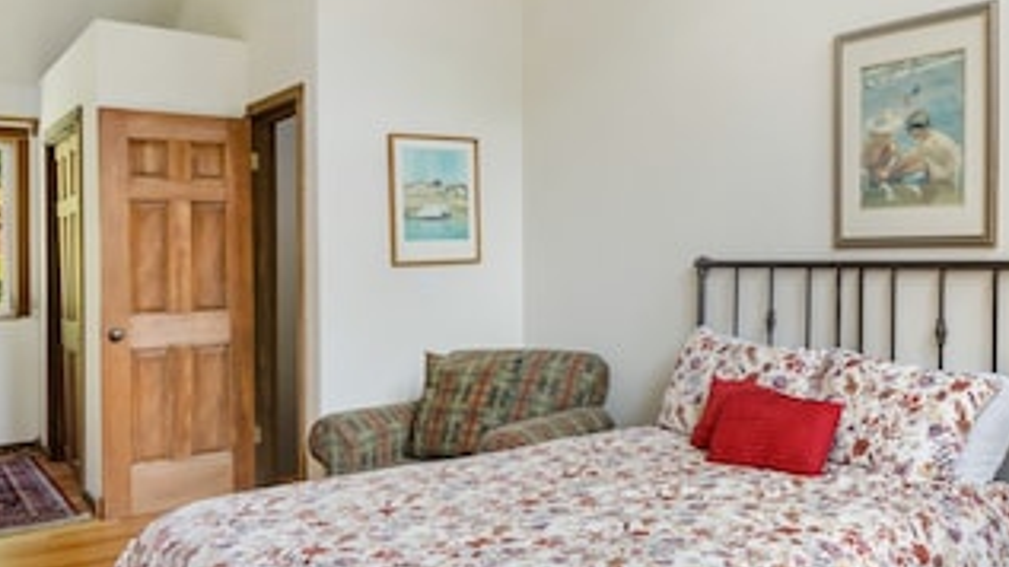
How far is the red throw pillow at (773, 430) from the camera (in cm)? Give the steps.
Endpoints: (715, 419), (834, 444)
Actual size ≈ 35.5 cm
Apparent size = √((834 − 715)² + (444 − 419)²) = 122 px
Focal length ≈ 930 px
Distance from the camera = focal length × actual size / apparent size = 930 × 35.5 / 122 = 270.6 cm
